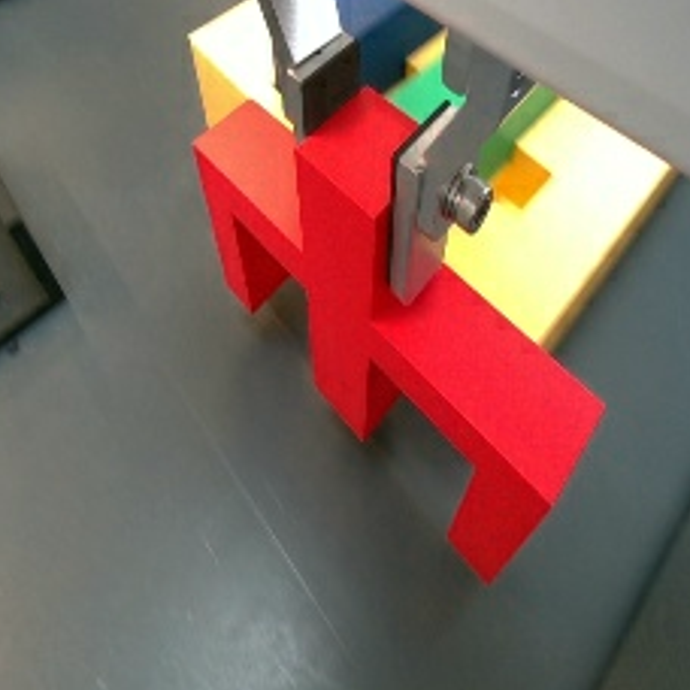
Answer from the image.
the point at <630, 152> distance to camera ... 230mm
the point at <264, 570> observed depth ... 202mm
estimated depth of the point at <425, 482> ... 218mm
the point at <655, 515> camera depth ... 212mm
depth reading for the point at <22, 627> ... 192mm
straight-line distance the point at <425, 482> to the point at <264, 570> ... 77mm
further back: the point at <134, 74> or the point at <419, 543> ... the point at <134, 74>
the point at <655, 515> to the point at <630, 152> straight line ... 130mm
